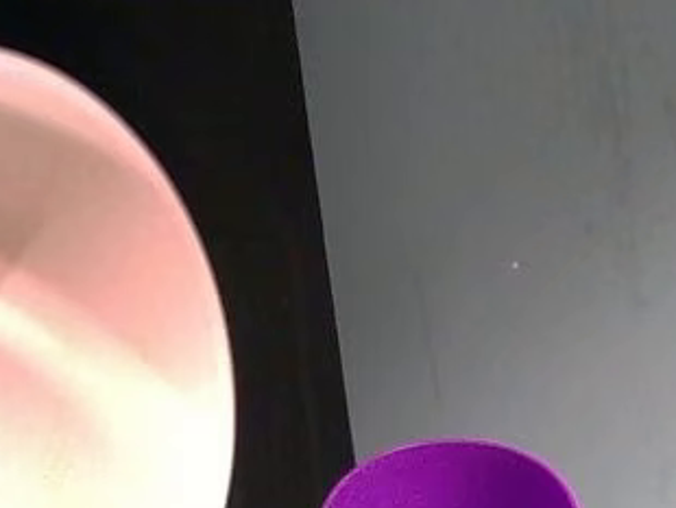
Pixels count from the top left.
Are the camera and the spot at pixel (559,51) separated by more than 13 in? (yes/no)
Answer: yes
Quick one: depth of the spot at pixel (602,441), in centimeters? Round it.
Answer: 69 cm
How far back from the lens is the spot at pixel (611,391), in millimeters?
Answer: 689 mm
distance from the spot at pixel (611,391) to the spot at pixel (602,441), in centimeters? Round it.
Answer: 4 cm
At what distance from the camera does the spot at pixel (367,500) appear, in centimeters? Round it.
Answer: 17 cm
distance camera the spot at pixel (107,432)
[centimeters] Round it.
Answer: 23 cm
